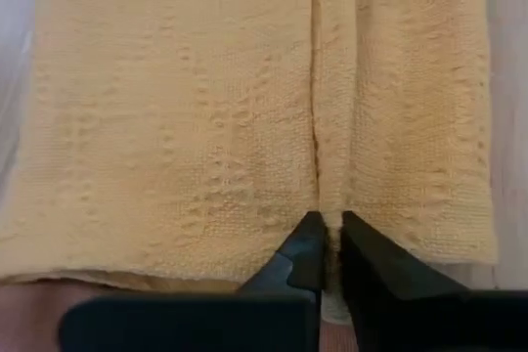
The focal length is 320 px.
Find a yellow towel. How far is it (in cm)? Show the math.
Location: (191, 89)
Edges: (21, 145), (487, 145)
Span in pixels = 487 - 21 = 466 px
True span ~ 18.3 cm
Depth = focal length * true span / span in pixels = 320 * 18.3 / 466 = 12.6 cm
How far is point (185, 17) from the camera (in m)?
0.136
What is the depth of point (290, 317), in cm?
3.4
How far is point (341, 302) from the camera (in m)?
0.102
